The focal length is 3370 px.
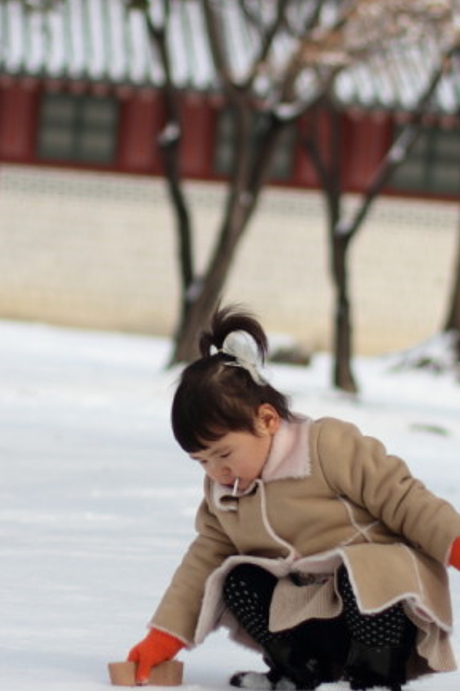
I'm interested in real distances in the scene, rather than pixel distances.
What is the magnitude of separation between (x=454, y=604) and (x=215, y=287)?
2316cm

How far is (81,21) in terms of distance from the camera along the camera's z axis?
51270 mm

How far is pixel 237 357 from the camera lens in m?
7.73

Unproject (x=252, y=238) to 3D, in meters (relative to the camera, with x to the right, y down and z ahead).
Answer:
(0.35, -1.67, 52.42)

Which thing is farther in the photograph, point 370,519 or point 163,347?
point 163,347

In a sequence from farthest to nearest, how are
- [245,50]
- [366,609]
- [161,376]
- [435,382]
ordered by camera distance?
[245,50], [435,382], [161,376], [366,609]

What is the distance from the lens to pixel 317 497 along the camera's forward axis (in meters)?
7.84

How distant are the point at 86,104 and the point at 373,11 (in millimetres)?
17811

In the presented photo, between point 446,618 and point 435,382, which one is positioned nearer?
point 446,618

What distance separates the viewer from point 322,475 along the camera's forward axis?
7828 millimetres

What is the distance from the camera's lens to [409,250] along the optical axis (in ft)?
173

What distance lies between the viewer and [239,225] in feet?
113

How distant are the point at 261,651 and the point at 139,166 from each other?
44.4m

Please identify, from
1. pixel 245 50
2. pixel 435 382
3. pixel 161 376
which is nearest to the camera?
pixel 161 376

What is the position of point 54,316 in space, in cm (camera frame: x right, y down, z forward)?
(-269, -45, 5186)

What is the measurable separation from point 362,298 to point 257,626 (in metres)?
44.5

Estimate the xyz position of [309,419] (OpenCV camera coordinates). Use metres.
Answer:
(0.19, 0.18, 8.12)

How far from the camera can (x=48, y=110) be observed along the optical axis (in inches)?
2064

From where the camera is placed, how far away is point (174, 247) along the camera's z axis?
171 feet

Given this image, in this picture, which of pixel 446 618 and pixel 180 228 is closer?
pixel 446 618

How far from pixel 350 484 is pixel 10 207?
146 ft

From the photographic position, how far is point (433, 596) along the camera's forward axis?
768 cm

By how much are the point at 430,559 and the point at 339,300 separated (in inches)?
1084
